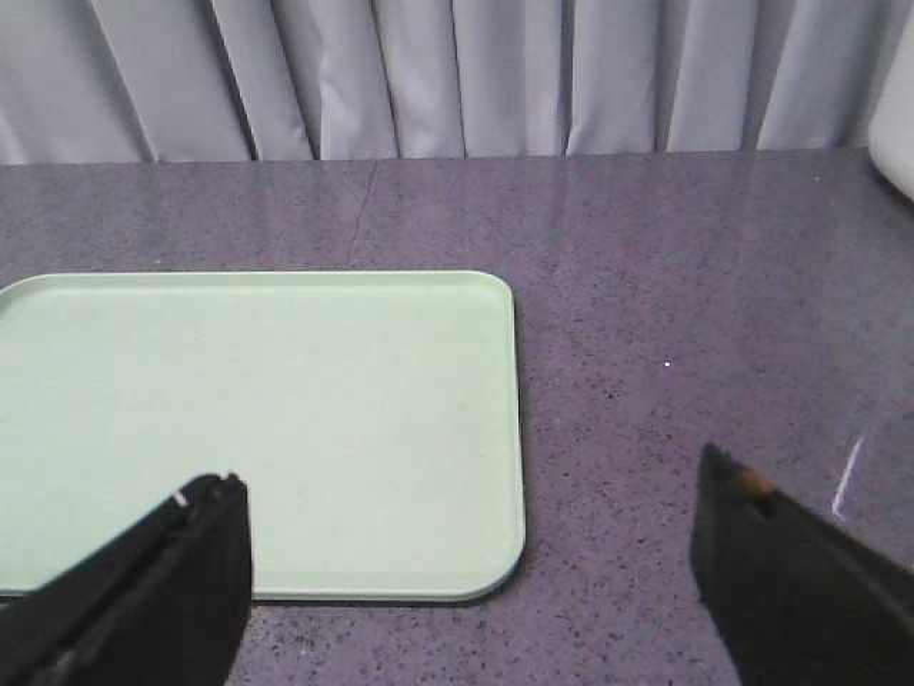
1. Exercise: find the lateral displacement from the fingertips to the tray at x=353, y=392. I need it in cm. Answer in a sentence.
The arm's lateral step to align the jaws with the tray is 6.6 centimetres left.
2. What forward distance along the tool axis separates the fingertips from the tray, in cm? Answer in a sentence.
In the gripper's forward direction, the gap from the tips to the tray measures 29.1 centimetres.
